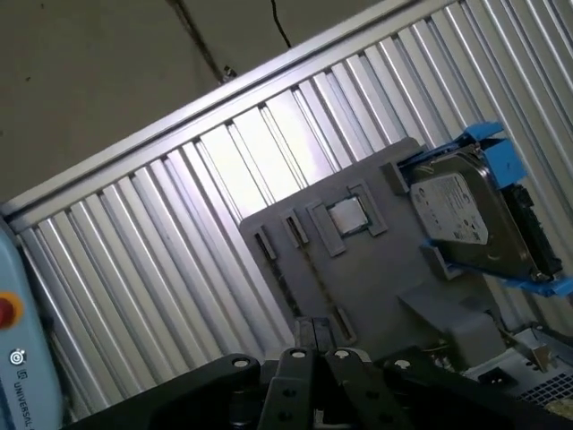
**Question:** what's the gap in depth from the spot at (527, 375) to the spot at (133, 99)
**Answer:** 73.1 cm

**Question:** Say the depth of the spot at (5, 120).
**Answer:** 106.1 cm

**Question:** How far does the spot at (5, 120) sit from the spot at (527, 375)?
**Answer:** 137.8 cm

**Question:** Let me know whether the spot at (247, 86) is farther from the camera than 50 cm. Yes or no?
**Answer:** No

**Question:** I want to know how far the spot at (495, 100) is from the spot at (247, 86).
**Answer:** 26.2 cm

